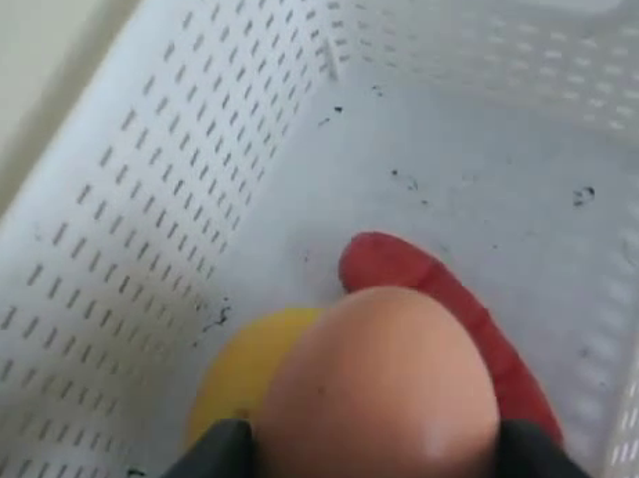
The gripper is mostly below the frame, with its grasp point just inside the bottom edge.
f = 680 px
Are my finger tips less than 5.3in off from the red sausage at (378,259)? yes
